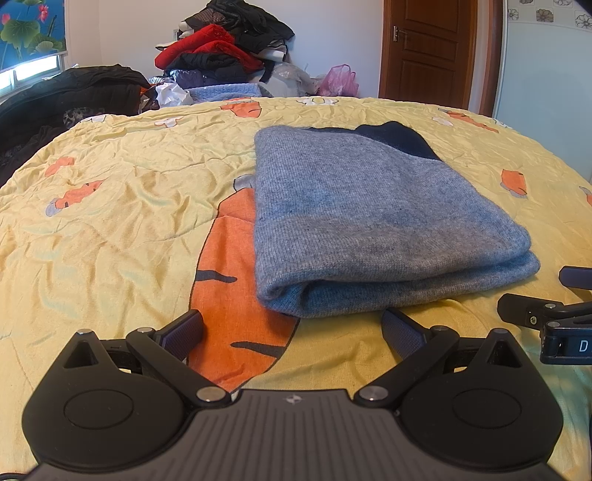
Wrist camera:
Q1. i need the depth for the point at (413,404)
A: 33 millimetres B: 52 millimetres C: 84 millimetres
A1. B

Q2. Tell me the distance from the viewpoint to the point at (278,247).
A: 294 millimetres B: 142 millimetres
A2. B

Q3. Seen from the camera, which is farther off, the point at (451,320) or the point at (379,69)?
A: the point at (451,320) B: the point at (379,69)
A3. B

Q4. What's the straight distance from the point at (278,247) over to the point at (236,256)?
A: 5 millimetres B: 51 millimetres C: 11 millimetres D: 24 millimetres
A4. B

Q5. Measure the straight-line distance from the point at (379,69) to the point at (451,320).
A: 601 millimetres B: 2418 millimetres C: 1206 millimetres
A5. B

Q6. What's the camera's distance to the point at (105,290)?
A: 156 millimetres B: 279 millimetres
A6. A

